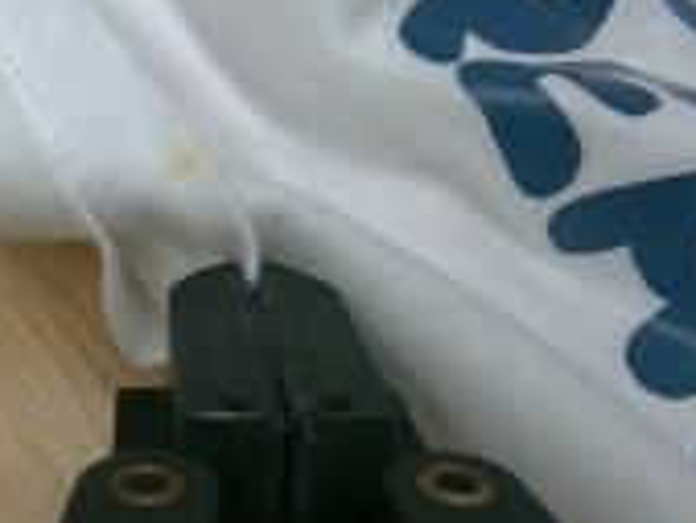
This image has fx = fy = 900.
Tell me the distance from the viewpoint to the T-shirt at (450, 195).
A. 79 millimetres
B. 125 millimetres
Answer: B. 125 millimetres
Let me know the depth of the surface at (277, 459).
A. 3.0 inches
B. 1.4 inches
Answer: A. 3.0 inches
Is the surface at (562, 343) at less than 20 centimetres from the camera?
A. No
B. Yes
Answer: B. Yes
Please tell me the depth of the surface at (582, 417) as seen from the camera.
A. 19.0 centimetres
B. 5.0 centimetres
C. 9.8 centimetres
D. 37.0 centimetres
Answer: C. 9.8 centimetres
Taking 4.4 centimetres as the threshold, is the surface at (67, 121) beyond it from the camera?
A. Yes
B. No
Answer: A. Yes
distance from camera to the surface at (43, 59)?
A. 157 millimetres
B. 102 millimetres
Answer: B. 102 millimetres
